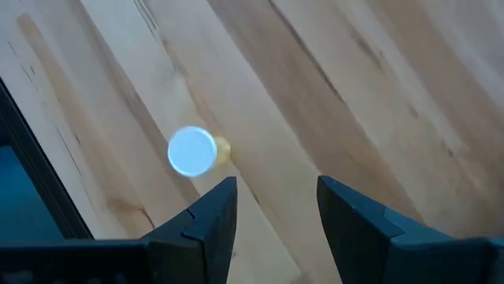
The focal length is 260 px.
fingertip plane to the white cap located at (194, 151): 4 cm.
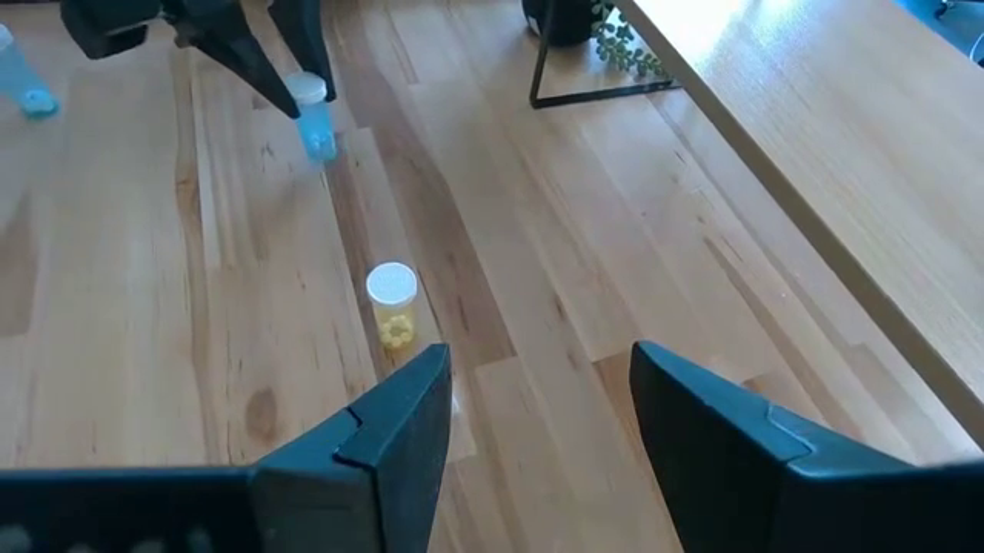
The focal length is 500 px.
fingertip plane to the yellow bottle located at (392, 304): 14 cm.
